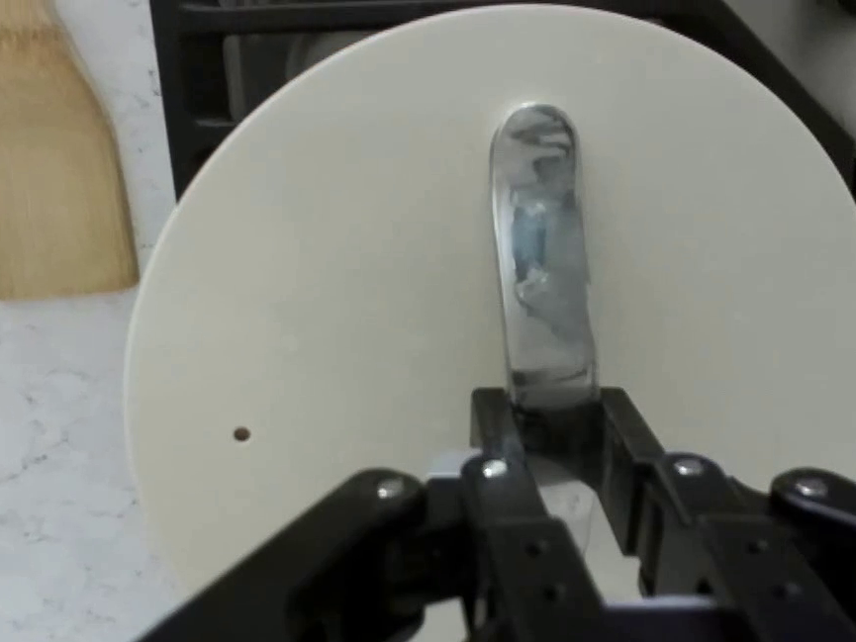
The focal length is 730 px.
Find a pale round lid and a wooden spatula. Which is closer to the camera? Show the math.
Pale round lid: pixel (318, 342), depth ≈ 17.7 cm
Wooden spatula: pixel (37, 149), depth ≈ 27.8 cm
Depths: 17.7 < 27.8
Closer: pale round lid
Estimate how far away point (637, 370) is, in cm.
18.2
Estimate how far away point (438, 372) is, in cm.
18.0
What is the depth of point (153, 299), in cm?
17.0
